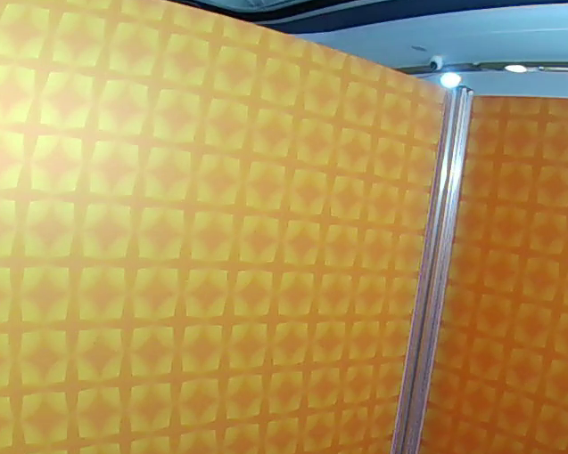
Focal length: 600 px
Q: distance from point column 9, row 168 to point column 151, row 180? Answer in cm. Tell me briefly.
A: Best guess: 18.0 cm.
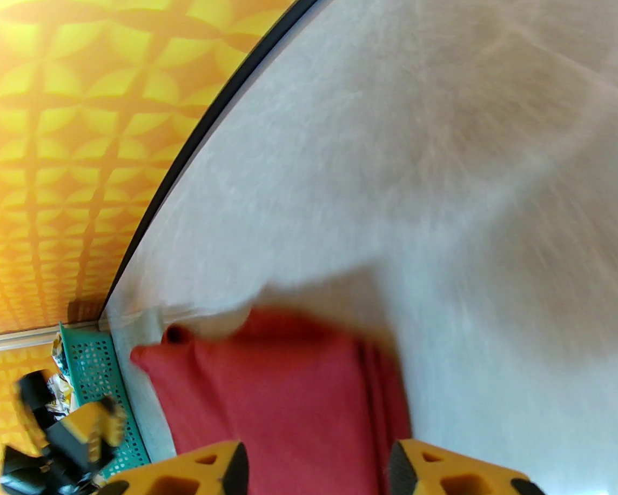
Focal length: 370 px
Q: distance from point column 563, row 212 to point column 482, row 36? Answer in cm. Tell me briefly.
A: Best guess: 6.9 cm.
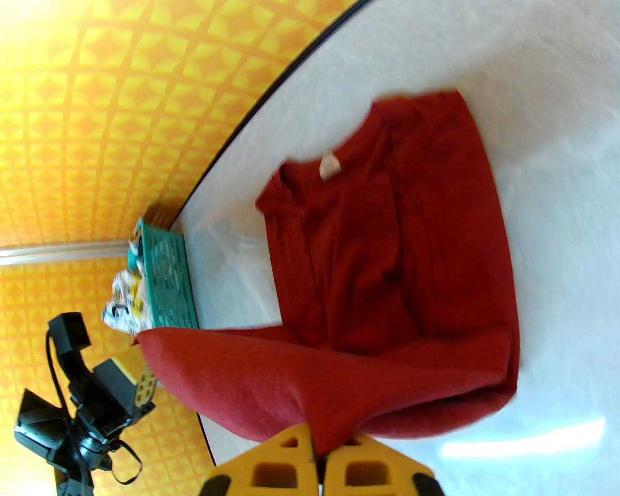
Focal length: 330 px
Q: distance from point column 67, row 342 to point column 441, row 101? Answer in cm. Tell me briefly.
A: Best guess: 42.6 cm.
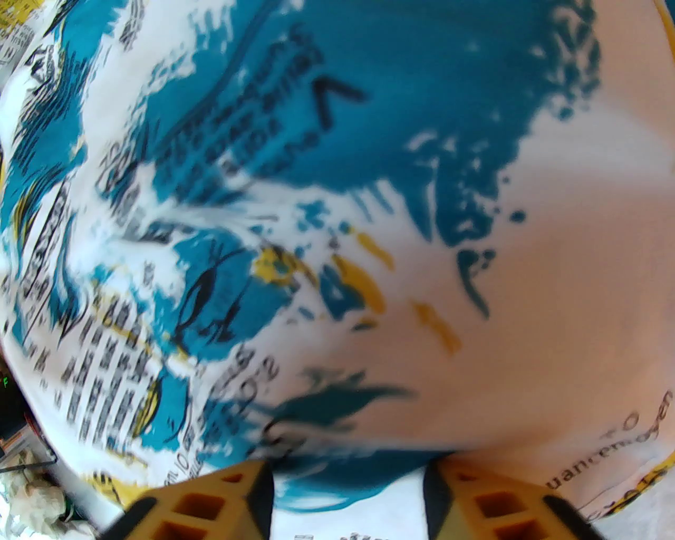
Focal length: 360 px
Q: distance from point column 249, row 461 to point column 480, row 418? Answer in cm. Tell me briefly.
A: Best guess: 5.9 cm.
